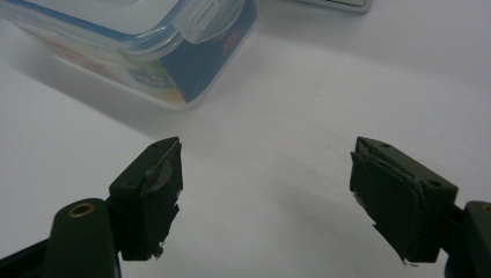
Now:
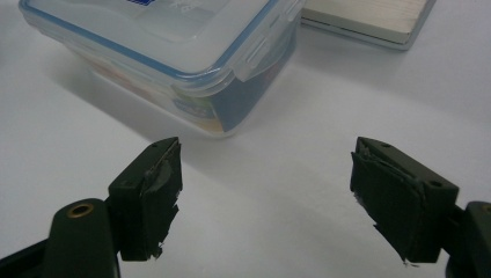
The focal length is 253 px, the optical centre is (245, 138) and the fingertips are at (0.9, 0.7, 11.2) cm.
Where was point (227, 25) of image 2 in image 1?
out of view
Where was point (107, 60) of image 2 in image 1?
[55, 33]
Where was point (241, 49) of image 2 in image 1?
[186, 8]
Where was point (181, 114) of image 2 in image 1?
[141, 87]
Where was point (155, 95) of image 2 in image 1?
[111, 68]
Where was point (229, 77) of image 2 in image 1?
[177, 37]
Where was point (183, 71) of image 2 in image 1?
[127, 33]
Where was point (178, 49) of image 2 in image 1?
[123, 12]
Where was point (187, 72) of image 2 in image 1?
[130, 34]
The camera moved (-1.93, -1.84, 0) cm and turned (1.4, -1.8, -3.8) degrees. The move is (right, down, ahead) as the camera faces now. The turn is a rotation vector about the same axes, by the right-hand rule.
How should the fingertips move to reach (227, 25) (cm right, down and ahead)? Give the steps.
Same point in image 1: out of view, so can't triangulate
Depth ≈ 13.5 cm
Right of the camera = (x − centre x) × depth ÷ focal length = (227 − 245) × 13.5 ÷ 253 = -1.0 cm
Down from the camera = (y − centre y) × depth ÷ focal length = (25 − 138) × 13.5 ÷ 253 = -6.0 cm
Offset = (right, down, depth) − fingertips = (-1.0, -6.0, 13.5) − (0.9, 0.7, 11.2) = (-1.9, -6.7, 2.3) cm
Between the fingers? no
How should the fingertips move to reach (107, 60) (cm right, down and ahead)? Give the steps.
Same point in image 1: (55, 33)
Lens distortion: small
With the camera's turn undone = (55, 33) rotated by (-1.4, 1.8, 3.8) degrees = (76, 31)
Shift in x = 76 − 107 = -31 px
Pixels from centre = 76 − 245 = -169 px
Depth = (focal length × move right − pixels from centre × move ahead) ÷ shift = (253 × (-1.93) − (-169) × 0) ÷ (-31) = (-488.29 − 0) ÷ (-31) = -488.29 ÷ (-31) = 15.8 cm
Right of the camera = (x − centre x) × depth ÷ focal length = (107 − 245) × 15.8 ÷ 253 = -8.6 cm
Down from the camera = (y − centre y) × depth ÷ focal length = (60 − 138) × 15.8 ÷ 253 = -4.9 cm
Offset = (right, down, depth) − fingertips = (-8.6, -4.9, 15.8) − (0.9, 0.7, 11.2) = (-9.5, -5.6, 4.6) cm
Between the fingers? no
